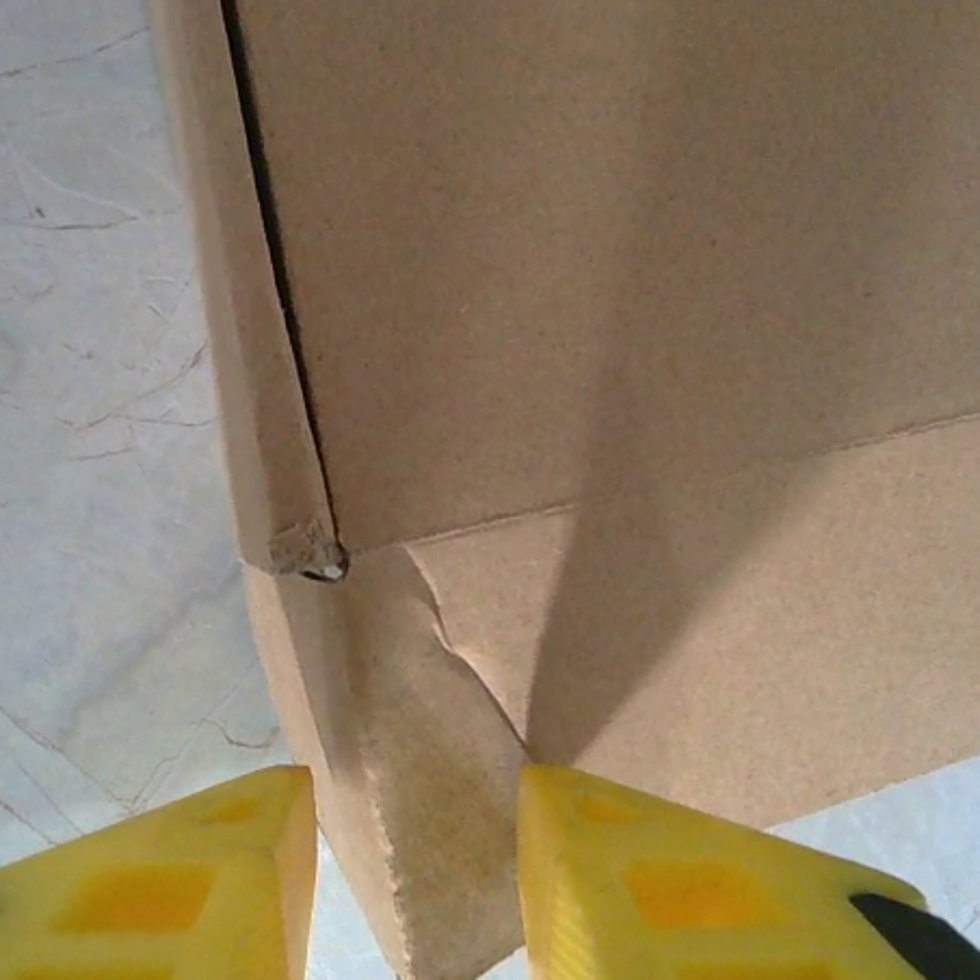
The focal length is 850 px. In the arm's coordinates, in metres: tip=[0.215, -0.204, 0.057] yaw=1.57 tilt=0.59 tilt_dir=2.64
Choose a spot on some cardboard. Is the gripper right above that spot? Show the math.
Cardboard: at (663, 327)
Spot straight below the gripper: (414, 813)
Error right in the image ≈ 0.021 m
Error up in the image ≈ 0.051 m
Image right, in the arm's axes = (cos(yaw), sin(yaw)) = (cos(1.57), sin(1.57)) = (0.001, 1.000)
Image up, in the arm's axes = (-sin(yaw), cos(yaw)) = (-1.000, 0.001)
Move = error right × image right + error up × image up = 0.021 × (0.001, 1.000) + 0.051 × (-1.000, 0.001) = (-0.051, 0.021) m
Target = tip + move = (0.215, -0.204) + (-0.051, 0.021) = (0.164, -0.183) m
Distance to move = √((-0.051)² + 0.021²) = 0.055 m
Lined up (within 0.02 m)? 0.055 ≥ 0.02, so no
